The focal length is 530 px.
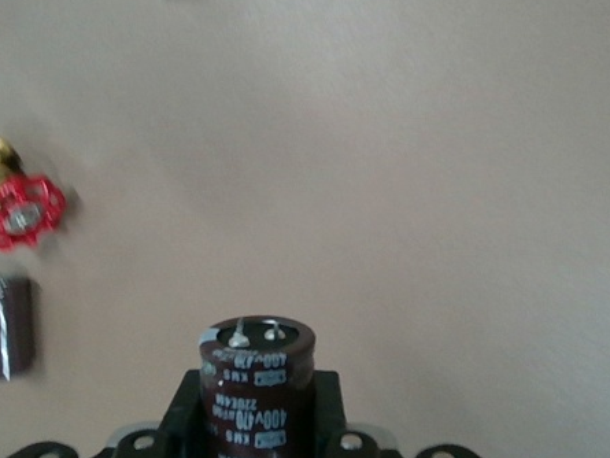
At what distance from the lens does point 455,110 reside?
0.274 metres

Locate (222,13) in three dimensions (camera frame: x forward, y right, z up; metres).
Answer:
(0.292, -0.046, 0.121)

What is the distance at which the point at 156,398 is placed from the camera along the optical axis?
337 mm

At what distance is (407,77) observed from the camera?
0.908 feet

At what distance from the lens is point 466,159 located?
277mm

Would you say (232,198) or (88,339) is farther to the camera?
(88,339)

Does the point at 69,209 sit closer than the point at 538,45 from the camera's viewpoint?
No

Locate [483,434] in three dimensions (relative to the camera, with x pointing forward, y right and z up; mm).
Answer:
(295, 98, -113)

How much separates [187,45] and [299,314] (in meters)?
0.167

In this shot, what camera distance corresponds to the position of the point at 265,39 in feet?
0.950

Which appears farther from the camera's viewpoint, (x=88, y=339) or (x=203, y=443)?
(x=88, y=339)

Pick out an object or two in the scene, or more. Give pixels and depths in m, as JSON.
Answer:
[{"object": "dark capacitor", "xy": [255, 416], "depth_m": 0.133}]

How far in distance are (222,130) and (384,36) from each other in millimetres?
103

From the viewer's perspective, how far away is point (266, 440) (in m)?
0.135

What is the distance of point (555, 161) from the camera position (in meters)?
0.267

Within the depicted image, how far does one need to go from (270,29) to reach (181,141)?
0.082m

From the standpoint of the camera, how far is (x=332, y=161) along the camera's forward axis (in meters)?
0.291

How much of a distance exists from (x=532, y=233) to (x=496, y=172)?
37 millimetres
